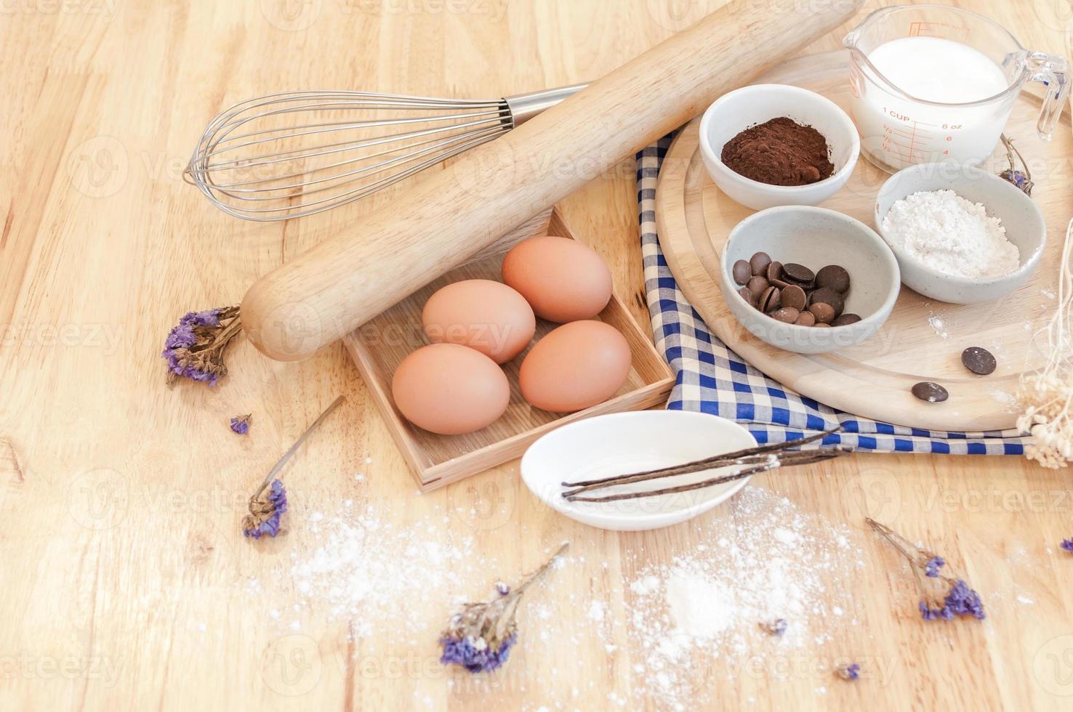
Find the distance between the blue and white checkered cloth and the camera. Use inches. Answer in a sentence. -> I'd say 26.4 inches.
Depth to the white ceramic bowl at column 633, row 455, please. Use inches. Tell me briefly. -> Somewhere near 25.3 inches.
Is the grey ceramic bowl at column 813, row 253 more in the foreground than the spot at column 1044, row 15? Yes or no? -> yes
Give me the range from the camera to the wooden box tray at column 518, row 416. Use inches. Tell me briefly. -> 26.2 inches, roughly.
